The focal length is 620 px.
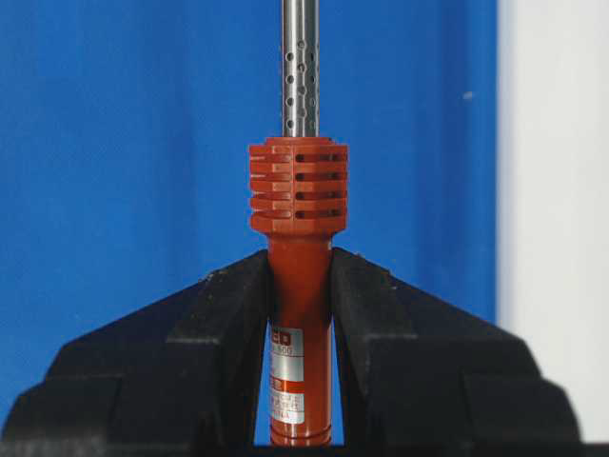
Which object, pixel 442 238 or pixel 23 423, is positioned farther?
pixel 442 238

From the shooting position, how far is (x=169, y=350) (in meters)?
0.082

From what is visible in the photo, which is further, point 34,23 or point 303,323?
point 34,23

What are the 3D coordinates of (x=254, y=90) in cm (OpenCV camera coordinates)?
(-1.7, -5.5, 23.2)

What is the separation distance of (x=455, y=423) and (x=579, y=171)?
0.215 metres

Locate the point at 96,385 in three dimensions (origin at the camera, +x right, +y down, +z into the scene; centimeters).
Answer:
(-2.5, 1.8, 7.5)

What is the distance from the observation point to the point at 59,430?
0.069 m

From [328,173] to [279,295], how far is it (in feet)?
0.106

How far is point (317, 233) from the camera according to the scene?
0.487ft

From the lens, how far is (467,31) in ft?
0.807

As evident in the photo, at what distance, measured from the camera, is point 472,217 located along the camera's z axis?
0.253 metres

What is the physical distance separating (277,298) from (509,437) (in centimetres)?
8.9

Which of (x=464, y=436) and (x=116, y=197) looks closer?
(x=464, y=436)

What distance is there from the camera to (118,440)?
0.068 meters

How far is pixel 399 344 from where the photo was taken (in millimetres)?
83

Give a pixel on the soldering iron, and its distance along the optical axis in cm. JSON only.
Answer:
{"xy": [300, 287], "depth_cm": 15.1}

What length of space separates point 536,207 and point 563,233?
0.64 inches

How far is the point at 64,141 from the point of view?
0.227 m
